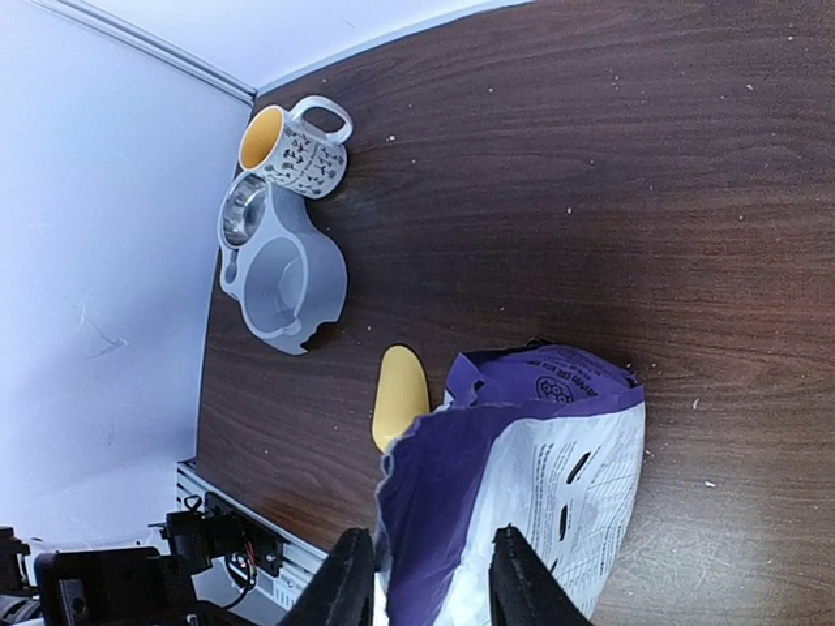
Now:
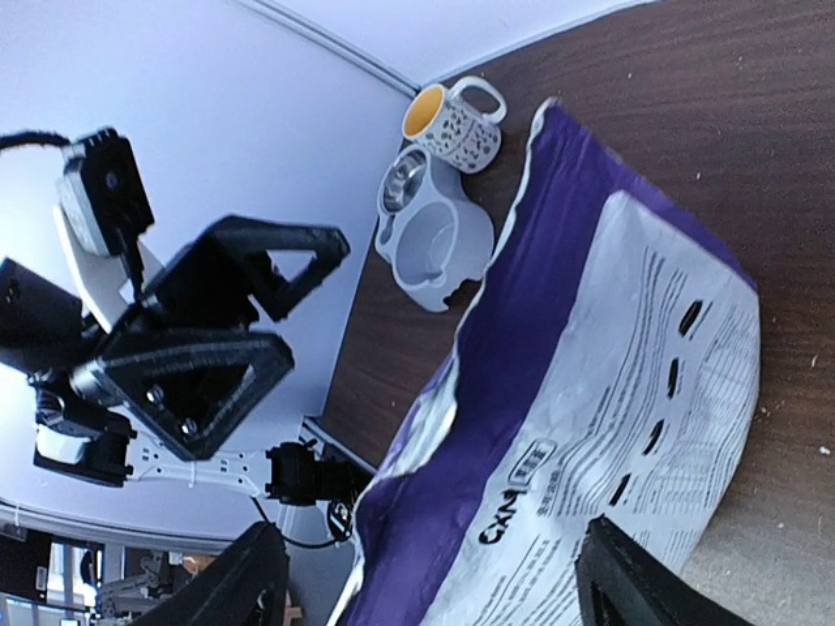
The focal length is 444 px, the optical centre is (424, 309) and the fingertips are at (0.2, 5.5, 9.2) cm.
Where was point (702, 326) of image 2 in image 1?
[590, 466]
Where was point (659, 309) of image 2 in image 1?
[548, 483]
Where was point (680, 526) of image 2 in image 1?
[580, 602]
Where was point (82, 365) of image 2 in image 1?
out of view
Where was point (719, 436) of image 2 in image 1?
[607, 518]
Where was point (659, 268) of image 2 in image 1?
[548, 453]
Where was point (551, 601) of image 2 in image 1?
out of view
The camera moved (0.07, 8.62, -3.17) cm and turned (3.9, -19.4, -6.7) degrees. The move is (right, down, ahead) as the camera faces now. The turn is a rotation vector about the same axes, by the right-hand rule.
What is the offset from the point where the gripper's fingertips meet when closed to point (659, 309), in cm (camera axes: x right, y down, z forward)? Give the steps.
Match in image 1: (548, 483)
Lens distortion: too large to triangulate
Depth by eye ≈ 15.9 cm
Right of the camera ≈ 9.3 cm
Down from the camera ≈ 0.0 cm
From the fingertips = (right, down, depth) − fingertips = (9.3, 0.0, 15.9) − (0.2, 5.5, 9.2) = (9.1, -5.5, 6.7) cm
Would the fingertips close on that exact spot? no
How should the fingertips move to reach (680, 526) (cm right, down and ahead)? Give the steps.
Match in image 1: (580, 602)
Lens distortion: too large to triangulate
Depth by eye ≈ 20.2 cm
Right of the camera ≈ 14.6 cm
Down from the camera ≈ 12.3 cm
From the fingertips = (right, down, depth) − fingertips = (14.6, 12.3, 20.2) − (0.2, 5.5, 9.2) = (14.4, 6.8, 11.0) cm
Would the fingertips close on that exact spot? no
